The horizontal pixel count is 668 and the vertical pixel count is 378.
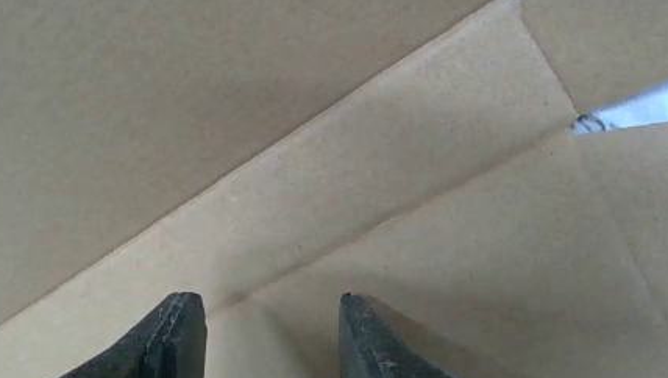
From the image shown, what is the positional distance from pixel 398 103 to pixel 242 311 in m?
0.06

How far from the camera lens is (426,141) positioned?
0.463 feet

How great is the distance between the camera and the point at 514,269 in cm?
13.6

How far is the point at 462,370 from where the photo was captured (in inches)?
5.53

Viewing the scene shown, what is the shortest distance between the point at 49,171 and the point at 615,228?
0.12m

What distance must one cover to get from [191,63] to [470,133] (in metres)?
0.06

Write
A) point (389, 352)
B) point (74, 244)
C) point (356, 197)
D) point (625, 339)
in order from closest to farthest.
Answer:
point (389, 352), point (625, 339), point (356, 197), point (74, 244)

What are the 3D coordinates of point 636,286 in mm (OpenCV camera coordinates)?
(55, 18, 126)

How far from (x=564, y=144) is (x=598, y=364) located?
0.04 m

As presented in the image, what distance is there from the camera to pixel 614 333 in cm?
12.7

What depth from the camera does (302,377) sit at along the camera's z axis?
158 mm

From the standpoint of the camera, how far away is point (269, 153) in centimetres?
15.5

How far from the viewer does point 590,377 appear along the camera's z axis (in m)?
0.13

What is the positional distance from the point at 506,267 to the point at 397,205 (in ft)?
0.09

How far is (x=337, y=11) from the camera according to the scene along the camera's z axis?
12.4 cm

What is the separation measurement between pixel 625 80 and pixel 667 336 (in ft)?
0.15

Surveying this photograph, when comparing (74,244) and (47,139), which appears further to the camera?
(74,244)

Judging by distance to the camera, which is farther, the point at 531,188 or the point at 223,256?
the point at 223,256

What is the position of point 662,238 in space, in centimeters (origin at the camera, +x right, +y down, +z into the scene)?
(5.9, 0.9, 12.4)

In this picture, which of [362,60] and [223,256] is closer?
[362,60]

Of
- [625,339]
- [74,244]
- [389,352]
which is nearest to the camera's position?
[389,352]

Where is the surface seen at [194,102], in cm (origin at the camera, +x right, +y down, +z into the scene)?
(-2.8, -1.7, 13.6)

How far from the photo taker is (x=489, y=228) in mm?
139
